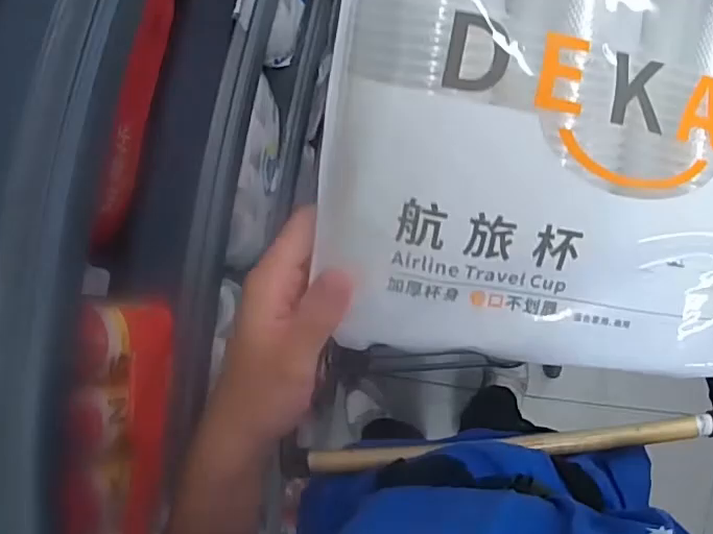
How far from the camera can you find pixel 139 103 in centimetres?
63.7

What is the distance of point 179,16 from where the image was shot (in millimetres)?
682

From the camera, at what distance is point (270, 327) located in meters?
0.32

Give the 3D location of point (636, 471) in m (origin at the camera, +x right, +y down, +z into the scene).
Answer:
(0.320, 0.237, 0.667)

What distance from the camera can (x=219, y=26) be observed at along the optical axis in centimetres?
65.1

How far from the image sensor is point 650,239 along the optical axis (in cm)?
28.0

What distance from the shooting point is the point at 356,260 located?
0.983 ft

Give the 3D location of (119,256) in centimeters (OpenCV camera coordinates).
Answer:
(-25.5, -1.3, 65.9)

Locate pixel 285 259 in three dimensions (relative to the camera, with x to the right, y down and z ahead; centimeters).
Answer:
(-3.8, -0.4, 34.3)

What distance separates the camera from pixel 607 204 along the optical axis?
0.27 m

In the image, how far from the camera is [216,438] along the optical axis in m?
0.34

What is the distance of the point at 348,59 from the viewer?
0.942ft
